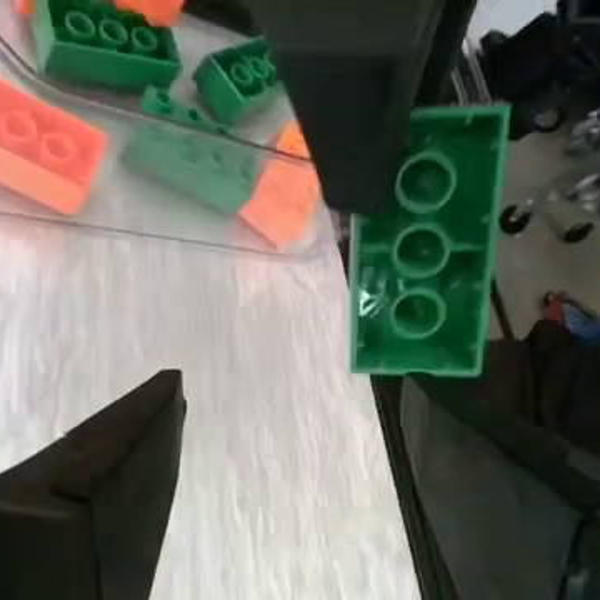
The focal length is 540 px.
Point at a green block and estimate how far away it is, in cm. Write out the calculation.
Position in the image: (422, 242)
Edge pixels: (350, 230), (495, 244)
Span in the image = √((495 - 350)² + (244 - 230)²) = 146 px
True span ≈ 3.3 cm
Distance = focal length · true span / span in the image = 540 · 3.3 / 146 = 12.2 cm
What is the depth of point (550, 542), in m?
0.06
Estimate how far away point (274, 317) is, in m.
0.27
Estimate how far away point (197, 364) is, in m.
0.24
